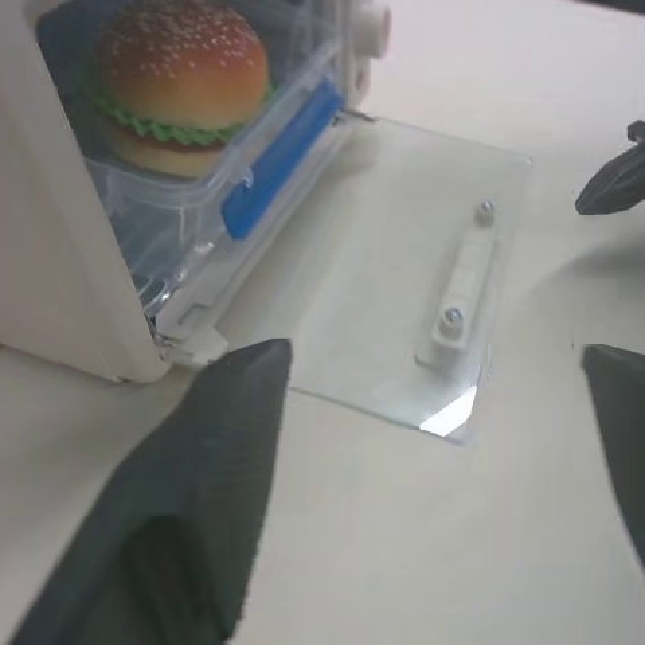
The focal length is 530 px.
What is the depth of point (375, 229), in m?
0.345
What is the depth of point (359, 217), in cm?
35.2
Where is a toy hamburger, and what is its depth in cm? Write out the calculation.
Location: (182, 81)
Edge pixels: (92, 88), (268, 88)
Apparent size = 268 - 92 = 176 px
Physical size: about 7.7 cm
Depth = focal length * physical size / apparent size = 530 * 7.7 / 176 = 23.2 cm
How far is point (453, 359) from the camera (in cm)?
28.1
